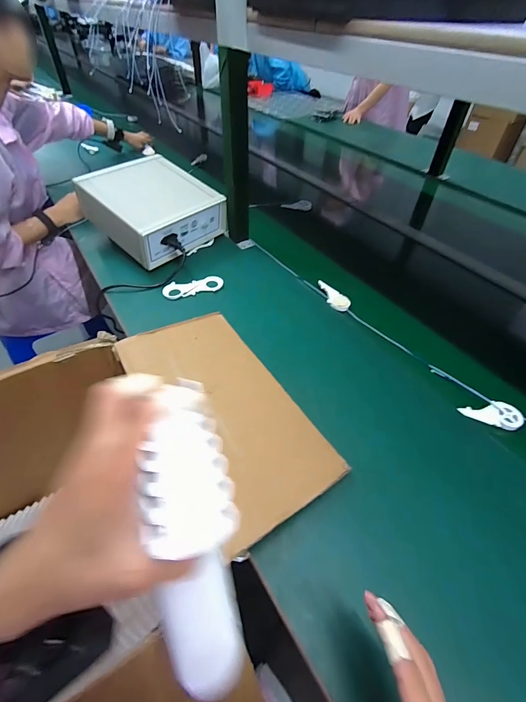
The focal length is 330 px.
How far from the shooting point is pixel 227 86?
58.3 centimetres

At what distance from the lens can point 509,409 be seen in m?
0.53

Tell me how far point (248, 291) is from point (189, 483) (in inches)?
22.18

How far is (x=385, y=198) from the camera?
1.86m

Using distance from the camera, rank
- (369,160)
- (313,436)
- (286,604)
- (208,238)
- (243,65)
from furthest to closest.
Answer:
(369,160) → (208,238) → (243,65) → (313,436) → (286,604)

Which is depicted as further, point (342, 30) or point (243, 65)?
point (243, 65)

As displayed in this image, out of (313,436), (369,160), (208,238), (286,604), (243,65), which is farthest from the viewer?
(369,160)

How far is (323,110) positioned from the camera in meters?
1.63

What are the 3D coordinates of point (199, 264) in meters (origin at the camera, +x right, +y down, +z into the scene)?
(-0.150, -0.209, 0.765)

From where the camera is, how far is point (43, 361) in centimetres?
56.3

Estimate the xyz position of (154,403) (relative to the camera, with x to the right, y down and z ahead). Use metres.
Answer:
(-0.070, 0.033, 0.216)

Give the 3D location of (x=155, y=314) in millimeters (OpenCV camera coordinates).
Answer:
(-223, -80, 676)

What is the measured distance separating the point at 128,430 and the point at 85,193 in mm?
735

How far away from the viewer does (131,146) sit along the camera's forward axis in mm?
1207

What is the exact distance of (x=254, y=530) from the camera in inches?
15.62

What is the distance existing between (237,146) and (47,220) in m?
0.55

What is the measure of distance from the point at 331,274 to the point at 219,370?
1.206ft

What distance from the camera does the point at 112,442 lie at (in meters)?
0.21

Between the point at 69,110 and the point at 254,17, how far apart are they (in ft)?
2.67

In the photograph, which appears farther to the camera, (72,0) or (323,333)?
(72,0)

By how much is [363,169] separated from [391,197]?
22.7 cm

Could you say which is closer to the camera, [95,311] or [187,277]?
[187,277]

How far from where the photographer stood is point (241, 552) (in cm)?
38.0
